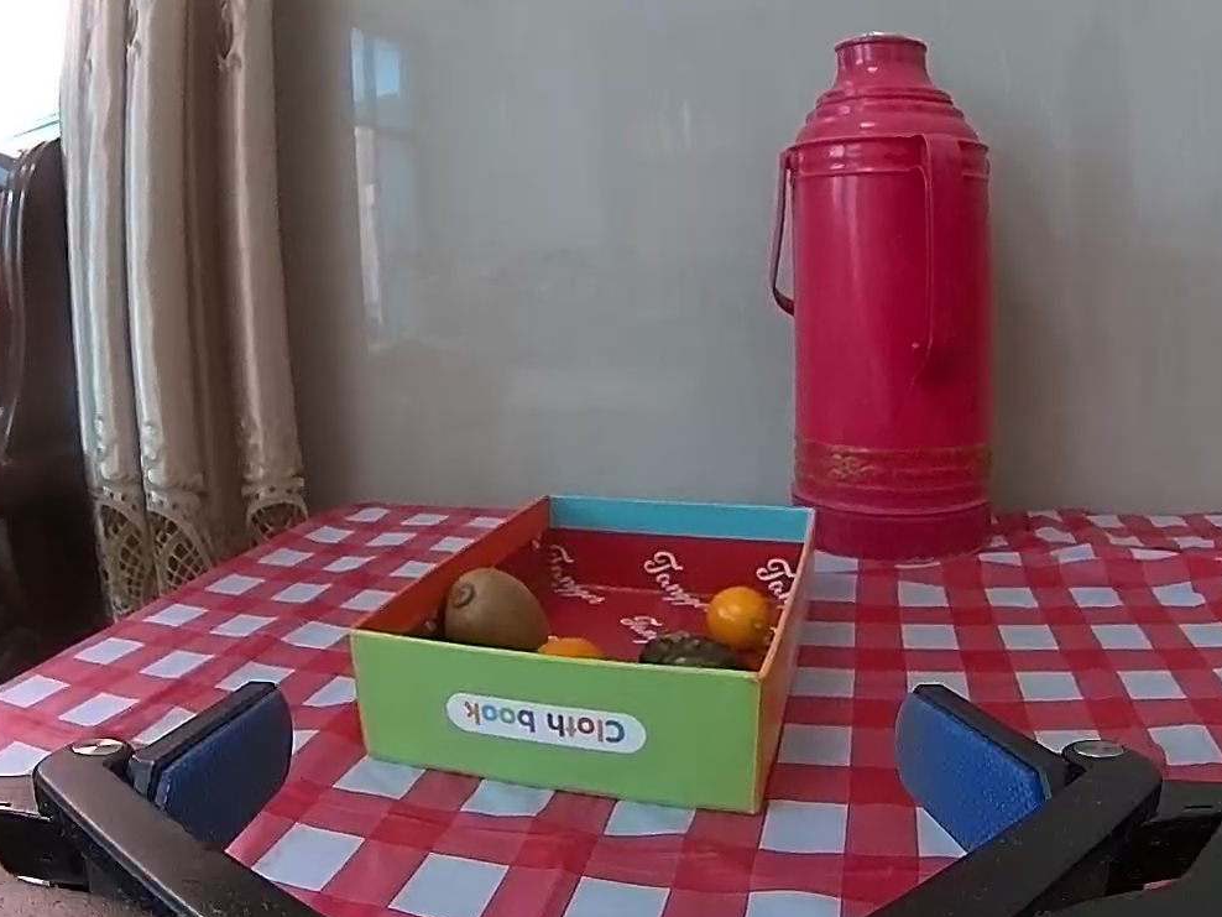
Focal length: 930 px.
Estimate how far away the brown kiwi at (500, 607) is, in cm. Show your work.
Real size ≈ 4.7 cm
Edge pixels: (444, 601), (545, 613)
Size in pixels = √((545 - 444)² + (613 - 601)²) = 102 px
Depth = focal length · real size / size in pixels = 930 · 4.7 / 102 = 42.9 cm
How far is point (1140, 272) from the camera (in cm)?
65.6
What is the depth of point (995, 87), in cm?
66.1
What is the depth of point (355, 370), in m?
0.854
